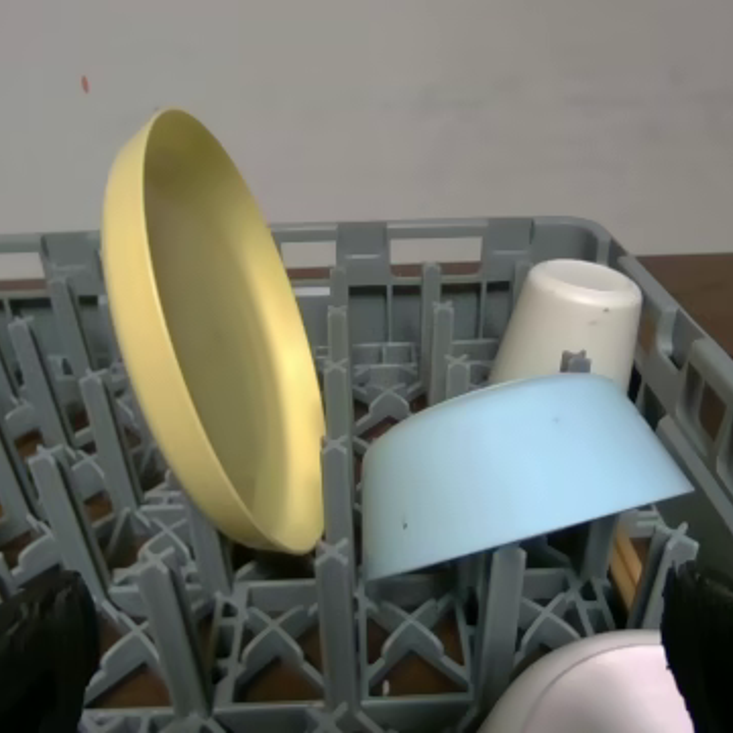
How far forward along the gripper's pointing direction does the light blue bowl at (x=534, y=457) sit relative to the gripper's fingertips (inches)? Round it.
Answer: About 4 in.
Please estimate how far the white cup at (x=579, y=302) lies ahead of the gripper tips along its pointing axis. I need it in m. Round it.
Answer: About 0.22 m.
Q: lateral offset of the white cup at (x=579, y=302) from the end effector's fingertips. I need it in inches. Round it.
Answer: 4 in right.
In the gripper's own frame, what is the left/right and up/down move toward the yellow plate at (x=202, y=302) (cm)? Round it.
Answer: 7 cm left and 3 cm down.
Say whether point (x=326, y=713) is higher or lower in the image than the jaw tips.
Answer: Lower.
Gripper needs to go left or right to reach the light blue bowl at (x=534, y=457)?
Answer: Right.
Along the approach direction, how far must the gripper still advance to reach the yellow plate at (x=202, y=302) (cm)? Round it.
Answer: About 20 cm.
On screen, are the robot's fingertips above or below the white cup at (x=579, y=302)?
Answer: Below.
